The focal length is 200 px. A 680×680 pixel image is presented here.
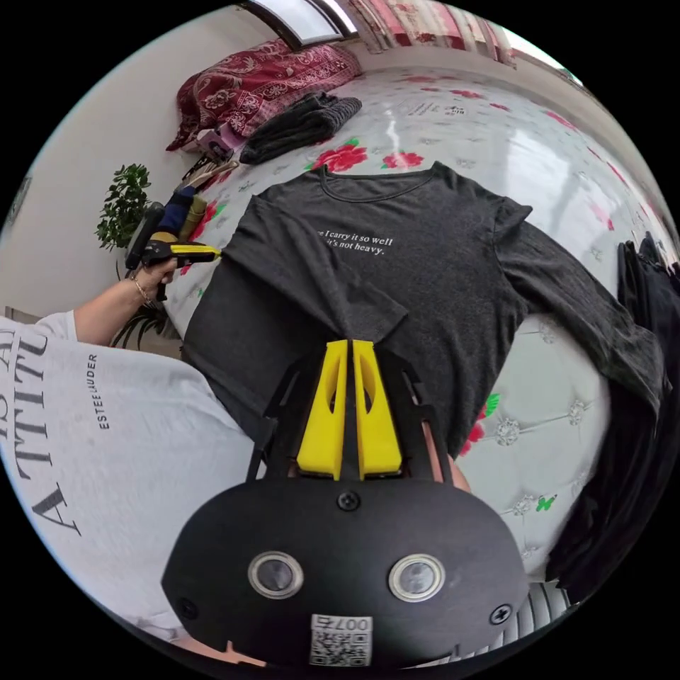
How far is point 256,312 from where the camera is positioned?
37.2 centimetres

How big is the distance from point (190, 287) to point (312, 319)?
0.489 metres

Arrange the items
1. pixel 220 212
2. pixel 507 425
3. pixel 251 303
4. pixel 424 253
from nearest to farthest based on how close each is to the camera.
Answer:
1. pixel 507 425
2. pixel 424 253
3. pixel 251 303
4. pixel 220 212

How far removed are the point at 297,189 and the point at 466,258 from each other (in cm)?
44.8

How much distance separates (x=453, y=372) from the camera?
23.6 centimetres

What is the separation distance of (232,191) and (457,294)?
2.802ft

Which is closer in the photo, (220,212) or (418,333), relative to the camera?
(418,333)

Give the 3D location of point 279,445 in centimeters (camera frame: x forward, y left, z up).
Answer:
(6.4, 2.2, -3.5)

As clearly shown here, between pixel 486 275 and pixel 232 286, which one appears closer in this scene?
pixel 486 275

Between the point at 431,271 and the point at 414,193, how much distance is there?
7.37 inches

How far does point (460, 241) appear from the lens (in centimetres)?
25.6

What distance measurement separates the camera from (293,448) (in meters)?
0.063

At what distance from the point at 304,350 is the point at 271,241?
27.1 cm

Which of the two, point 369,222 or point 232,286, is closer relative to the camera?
point 369,222

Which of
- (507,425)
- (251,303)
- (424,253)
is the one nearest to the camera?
(507,425)

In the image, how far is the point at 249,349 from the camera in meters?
0.360

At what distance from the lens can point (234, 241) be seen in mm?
430

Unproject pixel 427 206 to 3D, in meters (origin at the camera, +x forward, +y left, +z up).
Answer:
(0.287, -0.157, 0.256)

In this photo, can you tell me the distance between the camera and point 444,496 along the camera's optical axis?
42 millimetres

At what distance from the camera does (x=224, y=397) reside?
35.4 cm

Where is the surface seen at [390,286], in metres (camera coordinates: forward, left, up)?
(0.287, -0.076, 0.092)

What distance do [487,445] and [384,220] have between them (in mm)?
394

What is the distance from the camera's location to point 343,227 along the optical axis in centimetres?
33.7
